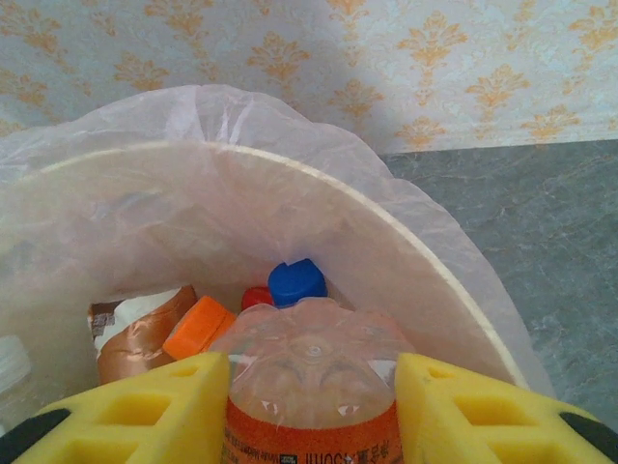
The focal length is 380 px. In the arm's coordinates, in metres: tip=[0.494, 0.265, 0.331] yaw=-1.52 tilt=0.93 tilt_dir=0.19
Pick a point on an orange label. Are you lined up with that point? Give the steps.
Orange label: pixel (314, 443)
Going straight down, the gripper lands at: (314, 370)
Offset right in the picture ~ 0.002 m
Offset up in the picture ~ -0.016 m
Picture right, in the arm's axes = (cos(yaw), sin(yaw)) = (cos(-1.52), sin(-1.52)) = (0.051, -0.999)
Picture up, in the arm's axes = (-sin(yaw), cos(yaw)) = (0.999, 0.051)
Move = offset right * picture right + offset up * picture up = 0.002 * (0.051, -0.999) + (-0.016) * (0.999, 0.051) = (-0.016, -0.003) m
New position = tip + move = (0.494, 0.265) + (-0.016, -0.003) = (0.478, 0.262) m
Length of the move = sqrt((-0.016)**2 + (-0.003)**2) = 0.016 m
Lined up (within 0.02 m)? 0.016 < 0.02, so yes
